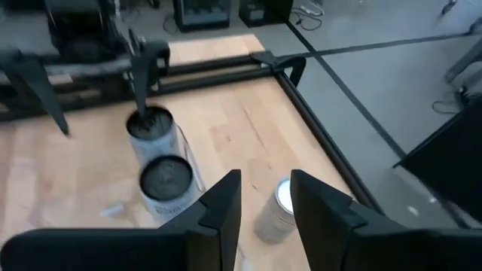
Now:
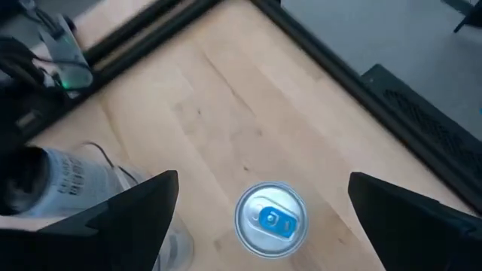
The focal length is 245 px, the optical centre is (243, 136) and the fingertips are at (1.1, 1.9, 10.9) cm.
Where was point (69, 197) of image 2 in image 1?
[168, 147]
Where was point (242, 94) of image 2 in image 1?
[262, 137]
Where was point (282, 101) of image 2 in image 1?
[288, 152]
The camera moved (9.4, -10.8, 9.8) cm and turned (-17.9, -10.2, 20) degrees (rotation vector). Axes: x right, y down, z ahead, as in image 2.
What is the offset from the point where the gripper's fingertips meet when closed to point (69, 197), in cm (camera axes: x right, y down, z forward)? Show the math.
In image 1: (168, 147)
Lens distortion: small
Without the rotation = (168, 147) rotated by (17.9, 10.2, -20) degrees = (207, 89)
Shift in x = 207 − 69 = 138 px
Pixels from centre = 207 − 243 = -36 px
Depth = (focal length × move right − pixels from centre × move ahead) / shift = (245 × 9.4 − (-36) × 9.8) / 138 = (2303 − (-352.8)) / 138 = 2655.8 / 138 = 19.2 cm
Right of the camera ≈ -13.8 cm
Down from the camera ≈ 4.9 cm
Offset = (right, down, depth) − fingertips = (-13.8, 4.9, 19.2) − (1.1, 1.9, 10.9) = (-14.9, 3.0, 8.3) cm
Between the fingers? no
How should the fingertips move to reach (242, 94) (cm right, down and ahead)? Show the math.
In image 1: (262, 137)
Lens distortion: small
Without the rotation = (262, 137) rotated by (17.9, 10.2, -20) degrees = (294, 43)
Shift in x = 294 − 242 = 52 px
Pixels from centre = 294 − 243 = 51 px
Depth = (focal length × move right − pixels from centre × move ahead) / shift = (245 × 9.4 − 51 × 9.8) / 52 = (2303 − 499.8) / 52 = 1803.2 / 52 = 34.7 cm
Right of the camera = (x − centre x) × depth / focal length = (242 − 243) × 34.7 / 245 = -0.1 cm
Down from the camera = (y − centre y) × depth / focal length = (94 − 136) × 34.7 / 245 = -5.9 cm
Offset = (right, down, depth) − fingertips = (-0.1, -5.9, 34.7) − (1.1, 1.9, 10.9) = (-1.2, -7.8, 23.8) cm
Between the fingers? no
